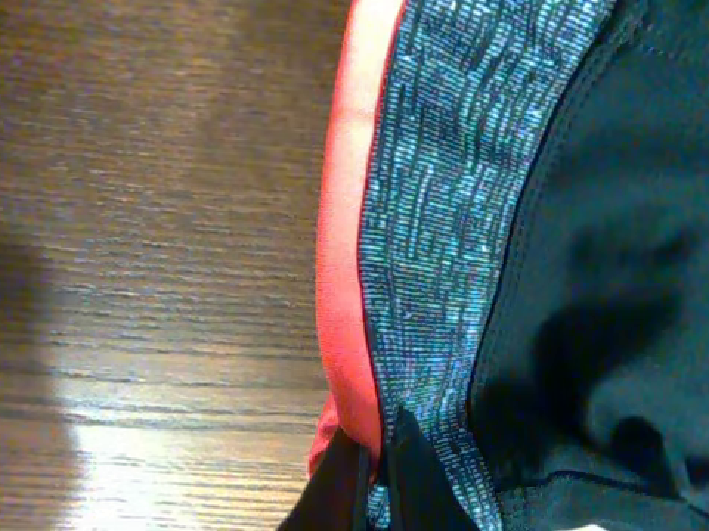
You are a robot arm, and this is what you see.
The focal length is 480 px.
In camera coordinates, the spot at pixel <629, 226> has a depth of 11.8 centimeters.
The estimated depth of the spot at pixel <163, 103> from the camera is 11.4 centimeters.
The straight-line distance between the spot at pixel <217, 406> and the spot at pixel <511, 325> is 7.8 centimeters.
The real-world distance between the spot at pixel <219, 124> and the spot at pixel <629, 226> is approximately 10.4 centimeters.
